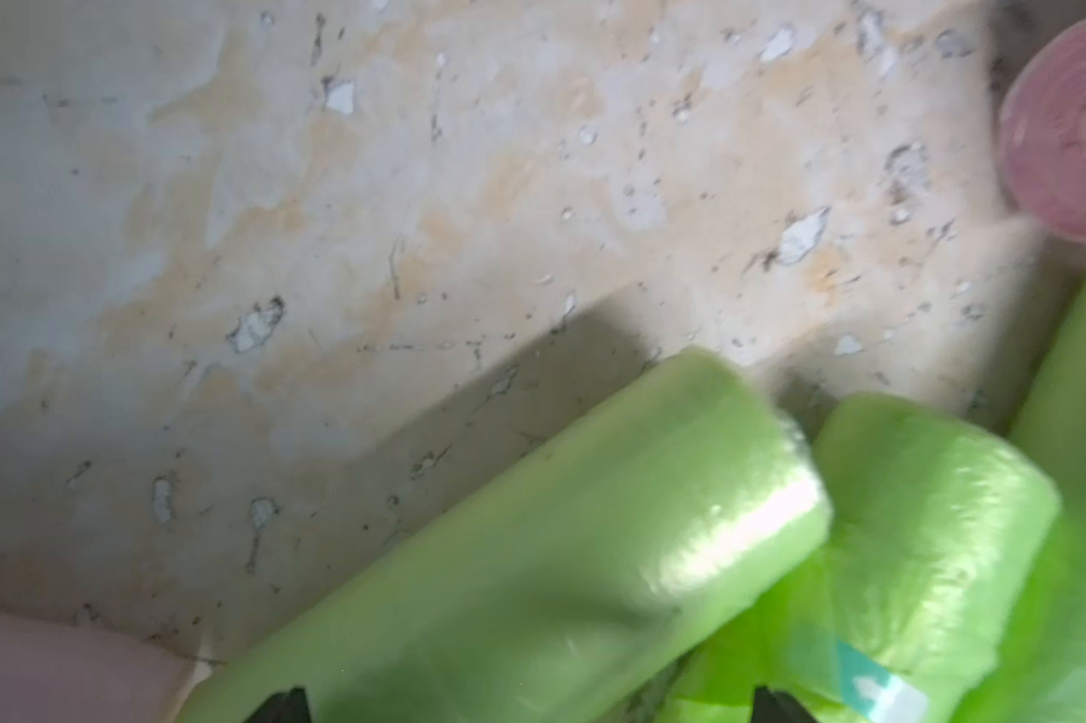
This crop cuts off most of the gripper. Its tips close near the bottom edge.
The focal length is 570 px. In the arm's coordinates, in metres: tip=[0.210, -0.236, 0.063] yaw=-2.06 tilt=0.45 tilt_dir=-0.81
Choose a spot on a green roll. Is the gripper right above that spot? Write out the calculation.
Green roll: pixel (502, 574)
Going straight down, the gripper lands at: (534, 695)
Offset right in the image ≈ -0.006 m
Offset up in the image ≈ 0.020 m
Image right, in the arm's axes = (cos(yaw), sin(yaw)) = (cos(-2.06), sin(-2.06)) = (-0.470, -0.883)
Image up, in the arm's axes = (-sin(yaw), cos(yaw)) = (0.883, -0.470)
Move = offset right × image right + offset up × image up = -0.006 × (-0.470, -0.883) + 0.020 × (0.883, -0.470) = (0.020, -0.004) m
Target = tip + move = (0.210, -0.236) + (0.020, -0.004) = (0.230, -0.240) m
Distance to move = √(0.020² + (-0.004)²) = 0.02040 m
Lined up (within 0.02 m)? 0.02040 ≥ 0.02, so no
